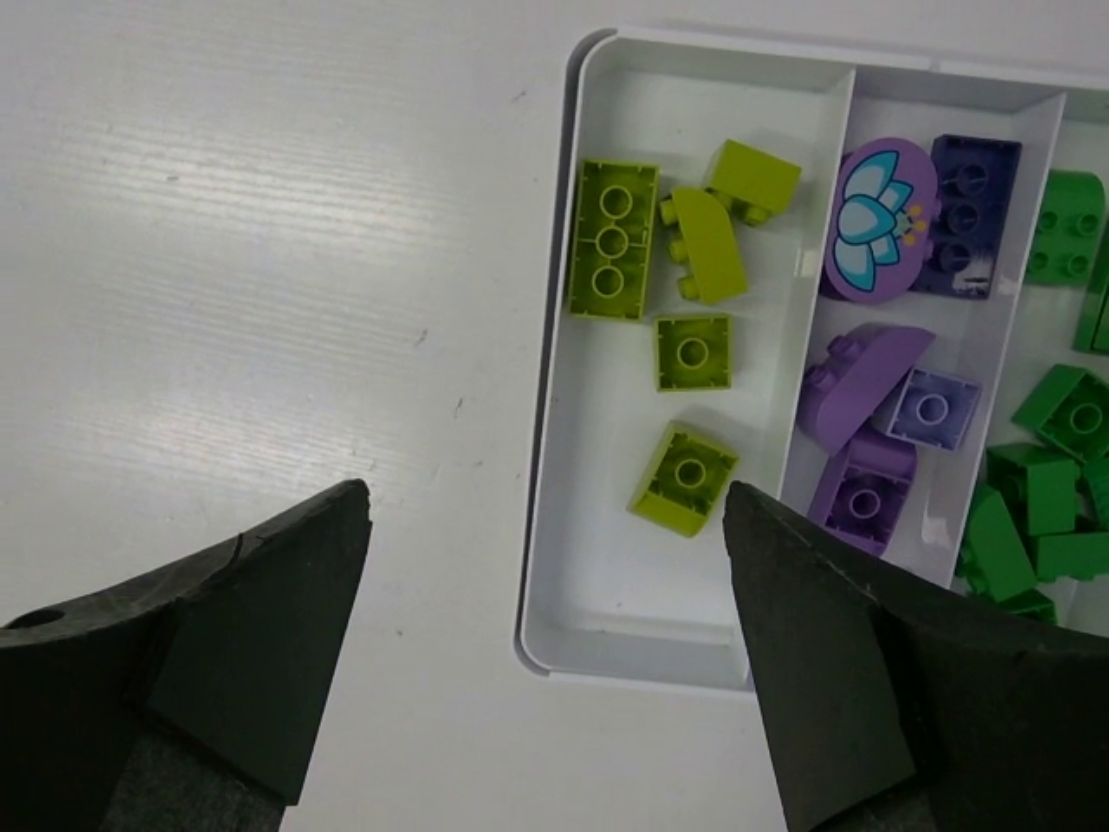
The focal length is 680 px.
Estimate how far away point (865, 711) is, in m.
0.077
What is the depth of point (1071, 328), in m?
0.298
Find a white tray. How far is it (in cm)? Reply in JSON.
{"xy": [598, 588], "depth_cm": 33.3}
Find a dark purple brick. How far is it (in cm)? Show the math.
Pixel: (969, 191)
Edge pixels: (954, 296), (978, 137)
Apparent size = √((978 - 954)² + (296 - 137)²) = 161 px
Actual size ≈ 6.4 cm
Distance from the camera = focal length × actual size / apparent size = 680 × 6.4 / 161 = 27.0 cm
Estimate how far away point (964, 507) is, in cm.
28.6
